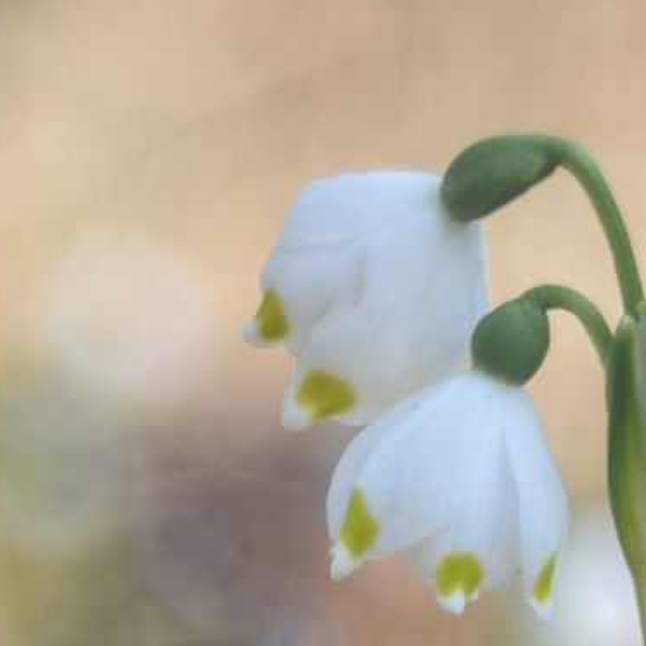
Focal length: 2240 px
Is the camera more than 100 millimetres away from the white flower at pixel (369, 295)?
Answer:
Yes.
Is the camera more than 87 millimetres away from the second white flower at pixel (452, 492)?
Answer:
Yes.
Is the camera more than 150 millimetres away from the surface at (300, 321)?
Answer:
Yes.
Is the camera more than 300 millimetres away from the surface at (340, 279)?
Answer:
No.
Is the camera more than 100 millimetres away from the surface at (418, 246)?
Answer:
Yes.
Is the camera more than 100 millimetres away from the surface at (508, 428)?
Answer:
Yes.
